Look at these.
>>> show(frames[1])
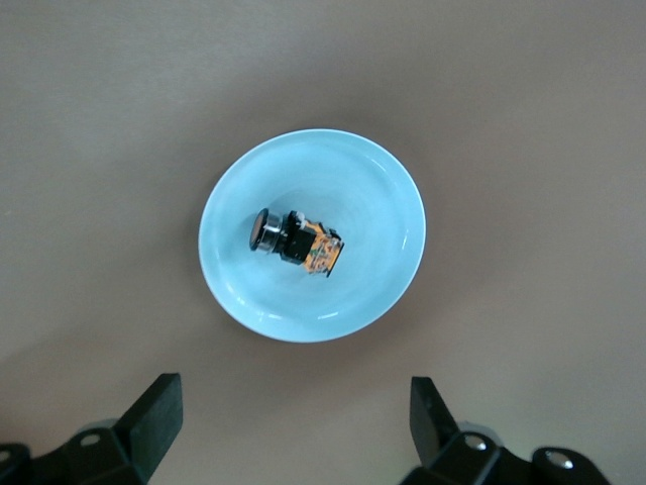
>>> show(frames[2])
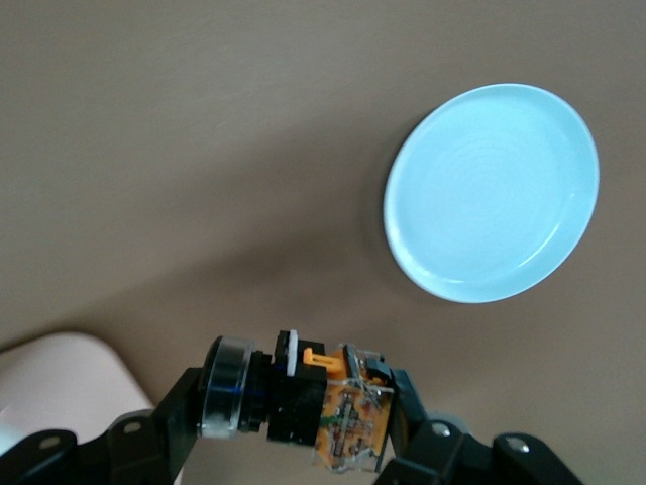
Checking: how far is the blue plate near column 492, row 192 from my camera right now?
approximately 34.1 centimeters
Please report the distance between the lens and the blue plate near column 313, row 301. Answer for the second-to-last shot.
approximately 35.7 centimeters
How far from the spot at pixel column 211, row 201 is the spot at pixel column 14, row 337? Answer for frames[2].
approximately 21.1 centimeters
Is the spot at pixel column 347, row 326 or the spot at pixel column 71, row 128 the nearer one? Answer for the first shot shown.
the spot at pixel column 71, row 128
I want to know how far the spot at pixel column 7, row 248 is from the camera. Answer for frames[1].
approximately 28.9 centimeters
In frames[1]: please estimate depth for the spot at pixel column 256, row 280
approximately 33.7 centimeters
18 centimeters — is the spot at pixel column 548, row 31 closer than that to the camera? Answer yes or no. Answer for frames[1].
no
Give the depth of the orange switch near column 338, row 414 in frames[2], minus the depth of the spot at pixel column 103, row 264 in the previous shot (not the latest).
-17.3 centimeters
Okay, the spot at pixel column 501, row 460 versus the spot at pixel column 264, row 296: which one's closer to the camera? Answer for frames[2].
the spot at pixel column 501, row 460
